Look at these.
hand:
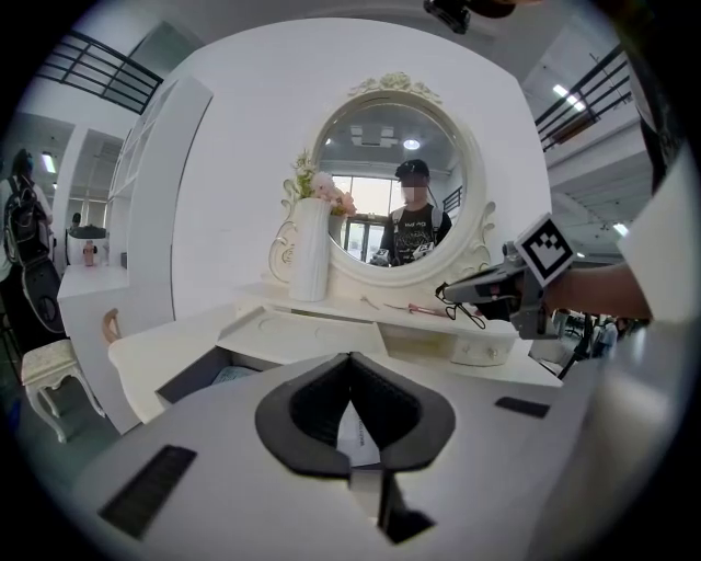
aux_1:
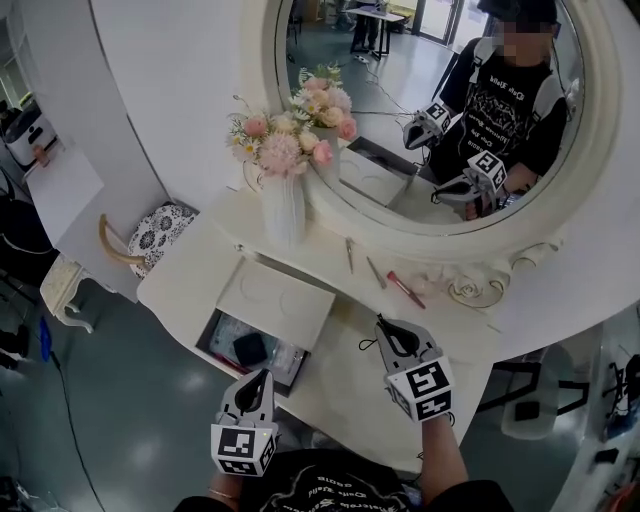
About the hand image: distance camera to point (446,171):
405 millimetres
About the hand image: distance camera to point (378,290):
442 millimetres
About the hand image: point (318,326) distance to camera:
291 millimetres
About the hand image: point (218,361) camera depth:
183 millimetres
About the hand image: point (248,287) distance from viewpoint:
408 millimetres
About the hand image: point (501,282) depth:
175 millimetres
